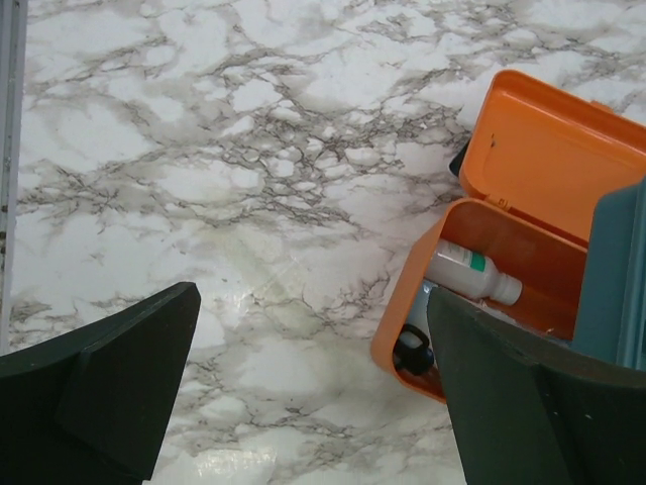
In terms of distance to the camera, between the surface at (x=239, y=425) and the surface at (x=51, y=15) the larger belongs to the surface at (x=51, y=15).
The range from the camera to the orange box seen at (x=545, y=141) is 0.383 metres.
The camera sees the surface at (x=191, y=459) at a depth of 0.379 metres.
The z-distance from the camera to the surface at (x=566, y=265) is 0.350 metres.
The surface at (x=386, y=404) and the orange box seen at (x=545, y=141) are 0.304 metres apart.
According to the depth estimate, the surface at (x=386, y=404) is 0.398 metres from the camera.
